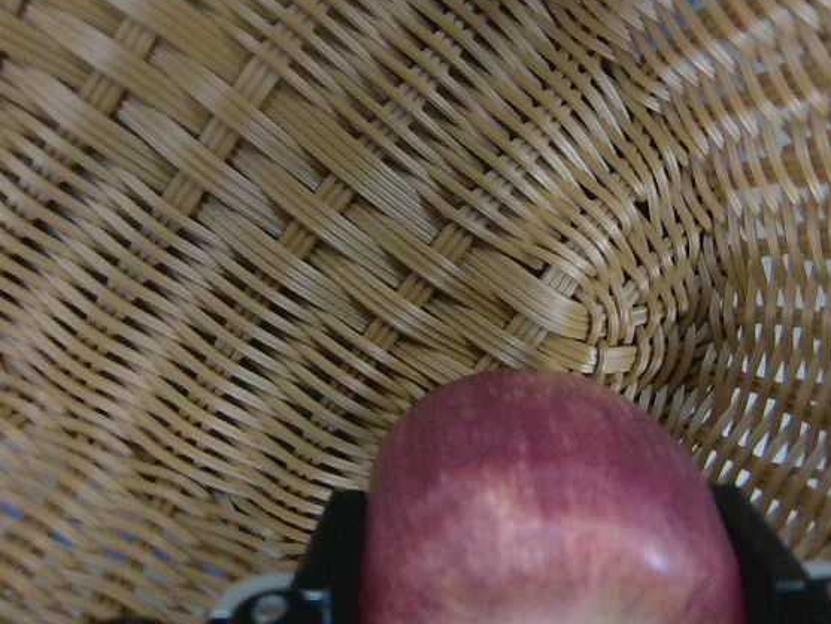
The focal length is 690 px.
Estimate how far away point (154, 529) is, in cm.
19.5
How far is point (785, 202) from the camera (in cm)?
18.7
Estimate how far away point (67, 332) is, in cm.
18.6
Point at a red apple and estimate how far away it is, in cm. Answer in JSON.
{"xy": [531, 500], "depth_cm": 12.1}
